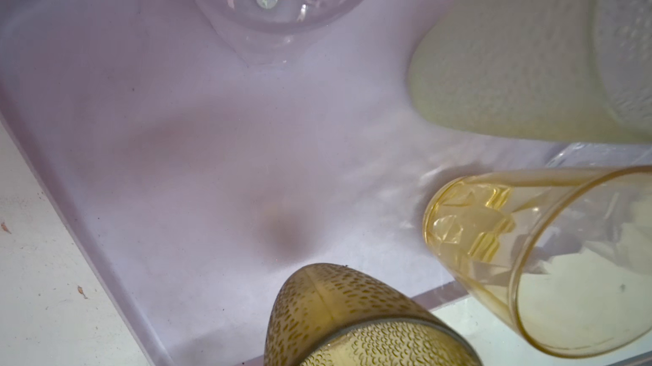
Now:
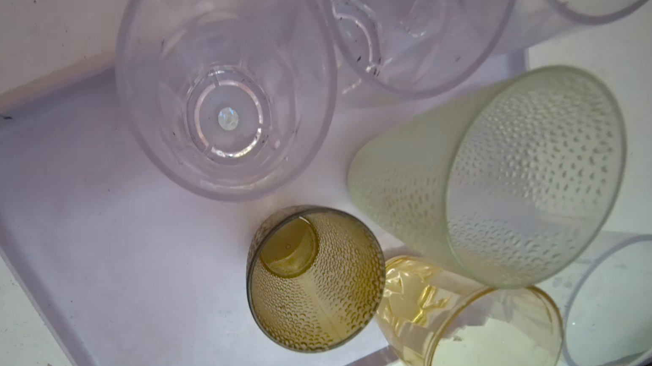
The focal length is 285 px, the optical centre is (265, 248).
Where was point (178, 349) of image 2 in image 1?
[208, 277]
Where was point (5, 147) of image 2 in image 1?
[22, 37]
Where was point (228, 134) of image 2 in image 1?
[266, 17]
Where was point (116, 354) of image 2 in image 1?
[145, 279]
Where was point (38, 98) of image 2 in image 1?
out of view
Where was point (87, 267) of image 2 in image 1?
[112, 180]
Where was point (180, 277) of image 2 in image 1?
[210, 195]
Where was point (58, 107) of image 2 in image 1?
out of view
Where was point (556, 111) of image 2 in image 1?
out of view
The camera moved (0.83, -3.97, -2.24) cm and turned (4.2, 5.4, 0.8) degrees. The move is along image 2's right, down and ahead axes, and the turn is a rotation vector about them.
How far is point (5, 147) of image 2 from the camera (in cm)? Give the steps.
Same point in image 1: (22, 37)
Lens distortion: small, but non-square pixels can throw off triangulation
Depth ≈ 17.7 cm
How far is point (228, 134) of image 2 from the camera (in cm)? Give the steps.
Same point in image 1: (266, 17)
Lens distortion: small, but non-square pixels can throw off triangulation
Depth ≈ 19.4 cm
